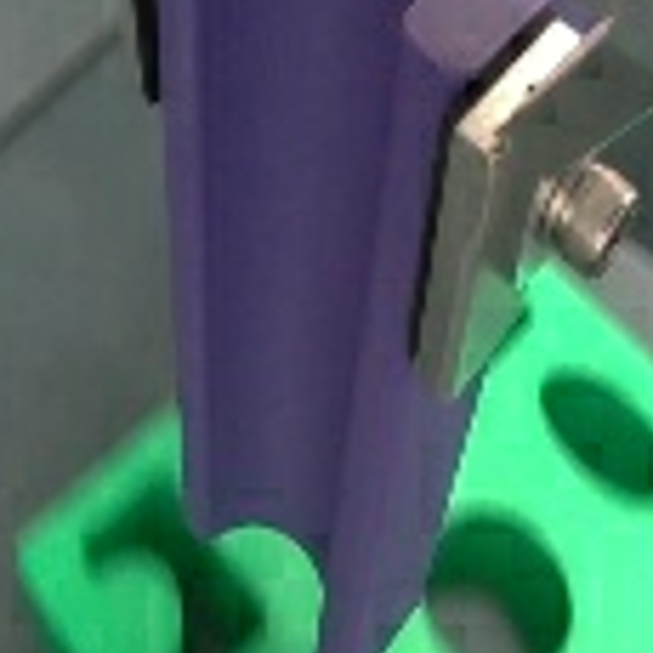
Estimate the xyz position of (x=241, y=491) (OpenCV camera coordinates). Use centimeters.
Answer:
(-2.3, 3.3, 23.8)

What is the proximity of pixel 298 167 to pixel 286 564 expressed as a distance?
159 millimetres

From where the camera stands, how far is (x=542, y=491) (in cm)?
33.1

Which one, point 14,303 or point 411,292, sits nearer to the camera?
point 411,292

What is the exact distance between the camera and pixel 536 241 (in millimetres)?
118

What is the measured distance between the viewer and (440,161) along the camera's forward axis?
0.119 meters

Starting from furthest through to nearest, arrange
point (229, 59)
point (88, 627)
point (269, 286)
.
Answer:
1. point (88, 627)
2. point (269, 286)
3. point (229, 59)

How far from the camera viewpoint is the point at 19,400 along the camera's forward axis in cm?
38.8

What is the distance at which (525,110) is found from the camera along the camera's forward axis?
4.25 inches

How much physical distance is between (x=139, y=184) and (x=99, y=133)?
3.9 centimetres

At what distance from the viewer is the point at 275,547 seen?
30.8 centimetres

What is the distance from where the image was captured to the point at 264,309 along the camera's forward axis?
0.197m

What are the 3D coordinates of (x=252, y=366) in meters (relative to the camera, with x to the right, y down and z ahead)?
(-0.018, 0.007, 0.208)

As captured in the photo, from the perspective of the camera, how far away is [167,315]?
16.51 inches

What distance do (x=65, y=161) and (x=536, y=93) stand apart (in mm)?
394

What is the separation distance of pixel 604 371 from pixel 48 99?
312mm

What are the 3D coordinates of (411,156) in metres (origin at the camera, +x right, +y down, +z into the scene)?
(0.011, -0.017, 0.121)

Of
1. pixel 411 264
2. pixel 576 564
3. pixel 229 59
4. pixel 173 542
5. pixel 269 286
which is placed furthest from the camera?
pixel 173 542

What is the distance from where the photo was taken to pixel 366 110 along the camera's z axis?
0.158m

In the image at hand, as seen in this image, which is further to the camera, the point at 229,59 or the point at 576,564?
the point at 576,564

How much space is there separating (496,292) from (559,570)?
21.6 cm

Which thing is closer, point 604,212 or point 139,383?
point 604,212

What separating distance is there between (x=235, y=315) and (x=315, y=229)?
1.13 inches
